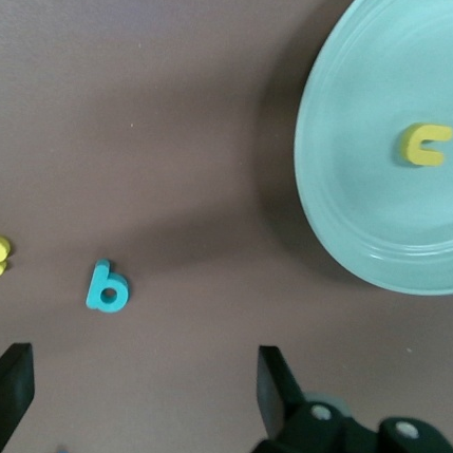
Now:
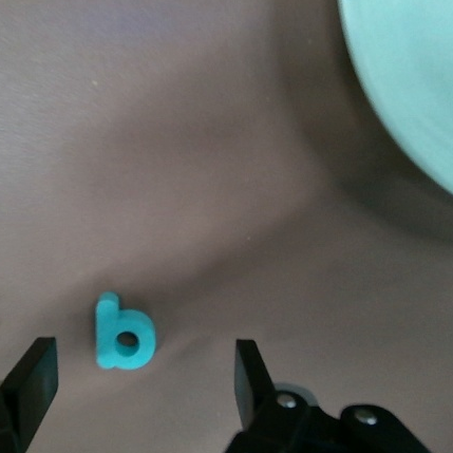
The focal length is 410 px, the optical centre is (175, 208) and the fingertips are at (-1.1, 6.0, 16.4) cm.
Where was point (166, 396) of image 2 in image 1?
[126, 334]
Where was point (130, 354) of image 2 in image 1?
[109, 302]
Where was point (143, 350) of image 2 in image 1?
[118, 301]
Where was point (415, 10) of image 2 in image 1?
[342, 135]
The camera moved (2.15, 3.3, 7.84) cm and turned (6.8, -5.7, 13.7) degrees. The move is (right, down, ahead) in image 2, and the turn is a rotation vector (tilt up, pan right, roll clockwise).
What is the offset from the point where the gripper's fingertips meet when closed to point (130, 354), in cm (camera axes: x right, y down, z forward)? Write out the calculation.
In image 1: (109, 302)
Lens distortion: small
Corrected for the turn = (109, 302) rotated by (-6.8, 5.7, -13.7) degrees = (179, 362)
Shift in x = 179 − 130 = 49 px
Pixels from centre = 179 − 175 = 4 px
Depth = (focal length × move right − pixels from centre × move ahead) / shift = (410 × 2.15 − 4 × 7.84) / 49 = (881.5 − 31.36) / 49 = 850.14 / 49 = 17.3 cm
Right of the camera = (x − centre x) × depth / focal length = (130 − 175) × 17.3 / 410 = -1.9 cm
Down from the camera = (y − centre y) × depth / focal length = (354 − 208) × 17.3 / 410 = 6.2 cm
From the fingertips = (right, down, depth) − fingertips = (-1.9, 6.2, 17.3) − (-1.1, 6.0, 16.4) = (-0.8, 0.2, 0.9) cm
Between the fingers? maybe
